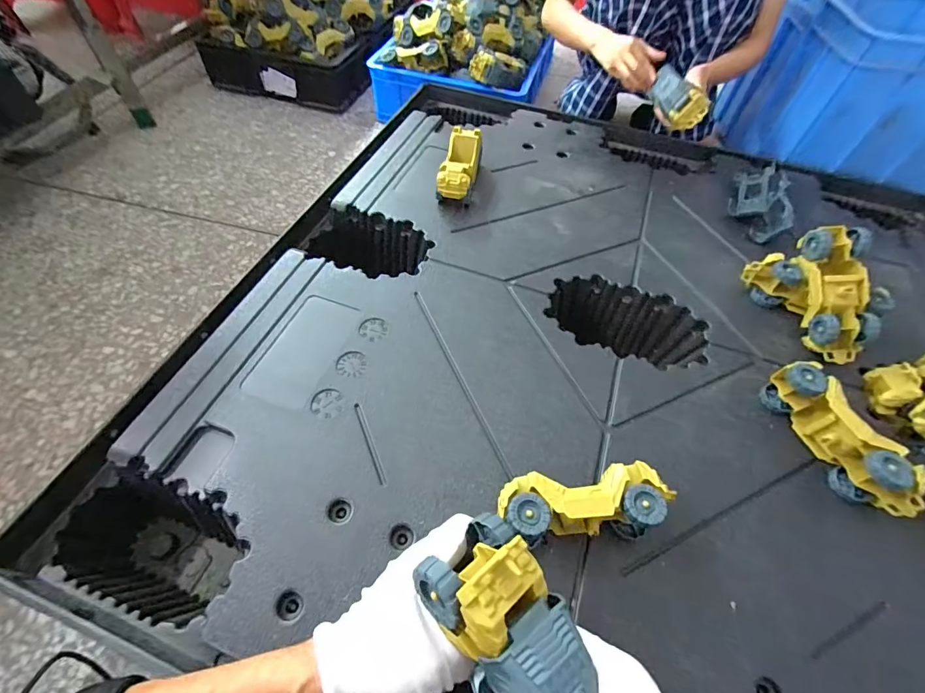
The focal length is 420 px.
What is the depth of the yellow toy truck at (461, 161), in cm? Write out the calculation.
Opposite edges: (469, 128), (451, 201)
True size ~ 13.3 cm
Size in pixels = sqrt((469 - 451)**2 + (201 - 128)**2) = 75 px
Depth = focal length * true size / size in pixels = 420 * 13.3 / 75 = 74.5 cm
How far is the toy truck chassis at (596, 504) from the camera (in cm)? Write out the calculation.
Opposite edges: (497, 513), (676, 494)
True size ~ 18.1 cm
Size in pixels = sqrt((676 - 497)**2 + (513 - 494)**2) = 180 px
Depth = focal length * true size / size in pixels = 420 * 18.1 / 180 = 42.2 cm
